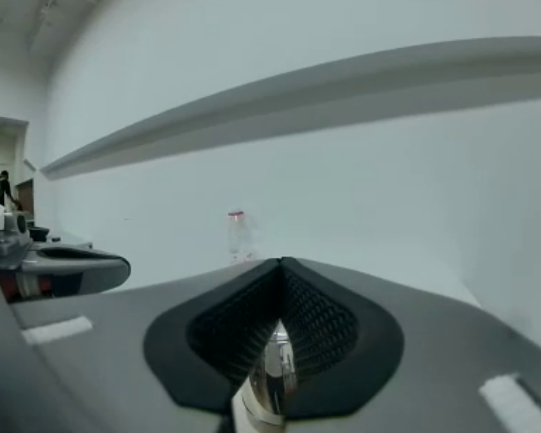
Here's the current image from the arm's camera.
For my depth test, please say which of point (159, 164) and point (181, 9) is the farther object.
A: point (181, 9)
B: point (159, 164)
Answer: B
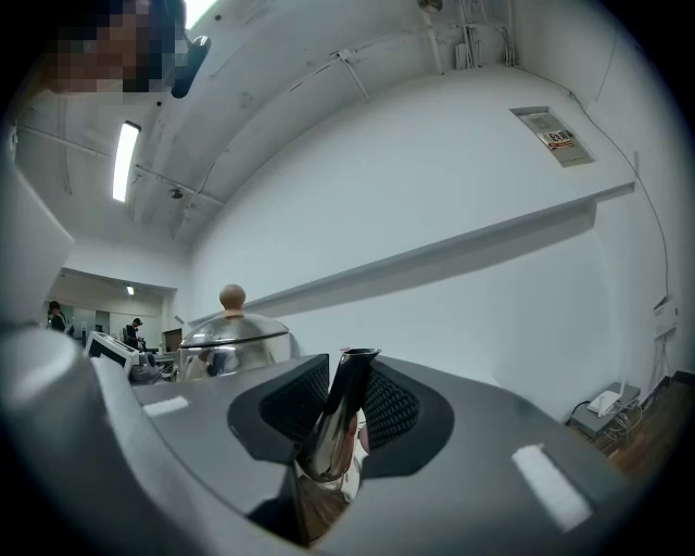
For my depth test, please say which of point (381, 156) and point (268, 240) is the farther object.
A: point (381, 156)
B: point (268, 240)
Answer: B
